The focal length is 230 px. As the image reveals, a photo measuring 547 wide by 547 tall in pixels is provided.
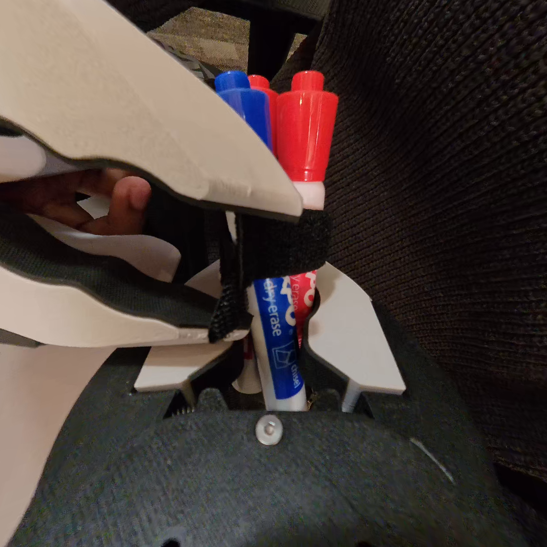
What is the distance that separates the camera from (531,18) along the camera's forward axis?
0.264ft

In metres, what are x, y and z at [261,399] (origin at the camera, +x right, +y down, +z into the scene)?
(-0.011, 0.119, 0.215)

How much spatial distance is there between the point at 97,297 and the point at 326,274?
86 millimetres

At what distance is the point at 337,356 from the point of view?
7.0 cm

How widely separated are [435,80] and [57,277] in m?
0.167

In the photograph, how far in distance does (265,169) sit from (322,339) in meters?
0.055

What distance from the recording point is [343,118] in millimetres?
161

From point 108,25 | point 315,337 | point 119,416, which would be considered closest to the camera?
point 108,25

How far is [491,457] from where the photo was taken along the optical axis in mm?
148

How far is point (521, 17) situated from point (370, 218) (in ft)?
0.316

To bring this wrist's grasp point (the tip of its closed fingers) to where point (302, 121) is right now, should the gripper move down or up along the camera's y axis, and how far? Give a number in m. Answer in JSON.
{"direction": "up", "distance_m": 0.034}

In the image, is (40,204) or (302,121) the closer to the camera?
(302,121)

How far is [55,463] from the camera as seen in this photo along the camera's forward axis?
48 millimetres

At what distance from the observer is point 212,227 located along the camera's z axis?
8.57 inches

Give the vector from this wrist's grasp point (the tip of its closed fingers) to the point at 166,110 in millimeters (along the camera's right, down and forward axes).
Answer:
(-16, -19, -106)

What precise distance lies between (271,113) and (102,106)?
0.045m

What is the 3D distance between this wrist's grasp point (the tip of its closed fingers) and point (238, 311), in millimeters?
81

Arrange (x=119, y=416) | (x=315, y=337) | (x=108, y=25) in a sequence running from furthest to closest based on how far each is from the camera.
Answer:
(x=315, y=337)
(x=119, y=416)
(x=108, y=25)

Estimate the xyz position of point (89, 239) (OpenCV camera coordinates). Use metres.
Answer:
(-0.071, -0.013, 0.088)

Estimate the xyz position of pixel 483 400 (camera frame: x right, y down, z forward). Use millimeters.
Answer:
(136, 83, 149)

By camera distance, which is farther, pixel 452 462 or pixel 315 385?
pixel 315 385

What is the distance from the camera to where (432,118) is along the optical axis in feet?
0.380

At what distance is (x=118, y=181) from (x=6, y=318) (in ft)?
0.252

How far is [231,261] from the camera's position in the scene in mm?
64

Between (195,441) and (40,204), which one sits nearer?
(195,441)

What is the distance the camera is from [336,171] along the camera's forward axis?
0.169 meters

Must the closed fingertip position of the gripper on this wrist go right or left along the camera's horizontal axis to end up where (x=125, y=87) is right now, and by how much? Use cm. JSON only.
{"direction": "left", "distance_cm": 2.2}
